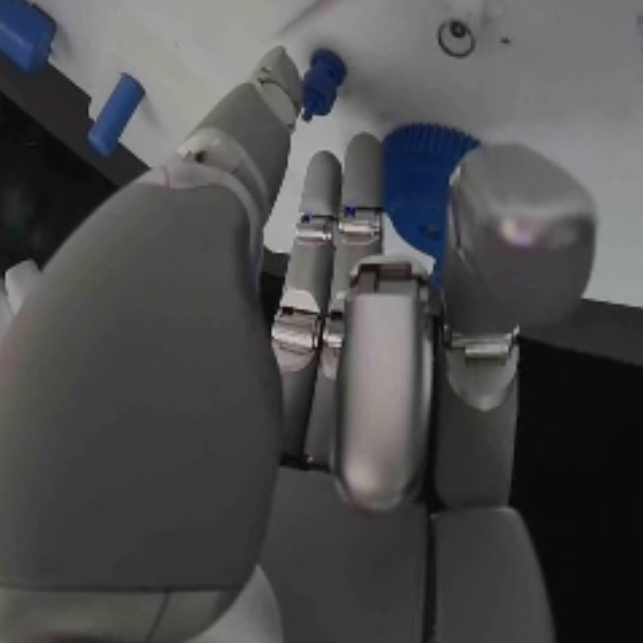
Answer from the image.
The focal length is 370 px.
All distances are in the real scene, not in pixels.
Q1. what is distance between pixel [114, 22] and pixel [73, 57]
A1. 9.6 cm

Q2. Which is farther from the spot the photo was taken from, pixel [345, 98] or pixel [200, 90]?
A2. Pixel [200, 90]

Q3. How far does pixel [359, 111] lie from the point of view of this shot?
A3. 13.7 cm

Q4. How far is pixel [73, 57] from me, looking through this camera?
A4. 18.9 cm

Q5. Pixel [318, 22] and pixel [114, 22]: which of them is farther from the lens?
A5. Pixel [114, 22]

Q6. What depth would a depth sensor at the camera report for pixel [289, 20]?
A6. 10.1 cm

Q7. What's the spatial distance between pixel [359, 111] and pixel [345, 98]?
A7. 0.7 cm

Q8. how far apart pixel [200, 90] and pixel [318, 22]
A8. 8.7 cm

